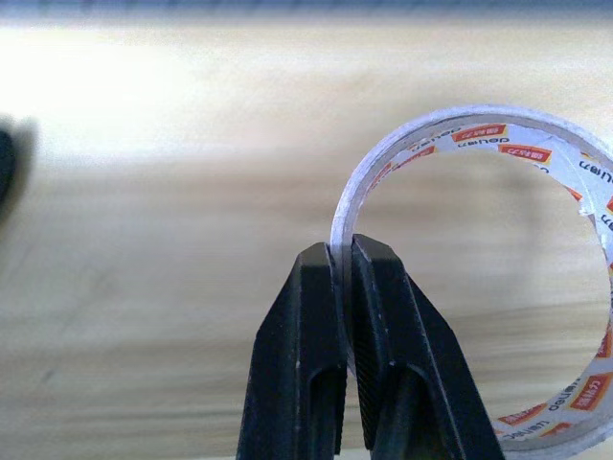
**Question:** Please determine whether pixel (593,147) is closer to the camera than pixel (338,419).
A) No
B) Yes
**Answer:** A)

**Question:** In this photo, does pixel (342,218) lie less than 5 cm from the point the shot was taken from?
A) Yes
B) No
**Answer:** B)

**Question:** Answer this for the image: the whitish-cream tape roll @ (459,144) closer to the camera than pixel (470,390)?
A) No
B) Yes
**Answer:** A)

